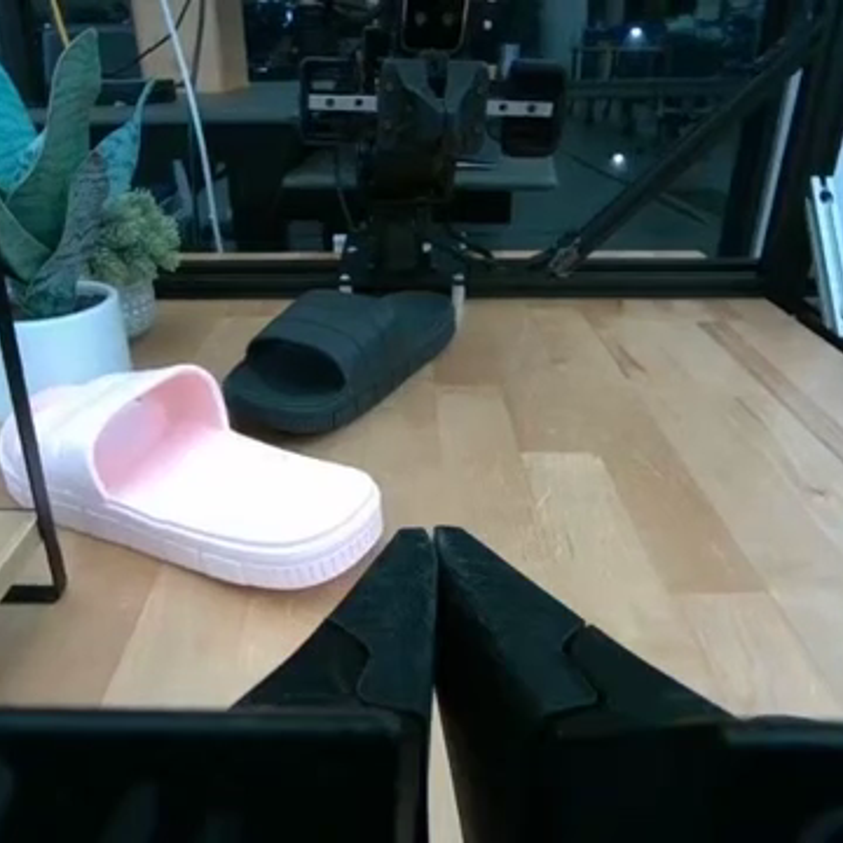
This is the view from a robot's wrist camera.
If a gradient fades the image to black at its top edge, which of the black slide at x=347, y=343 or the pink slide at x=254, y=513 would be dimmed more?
the black slide
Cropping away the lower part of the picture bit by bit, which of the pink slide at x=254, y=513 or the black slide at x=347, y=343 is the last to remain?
the black slide
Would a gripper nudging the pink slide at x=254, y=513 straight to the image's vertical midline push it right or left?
right
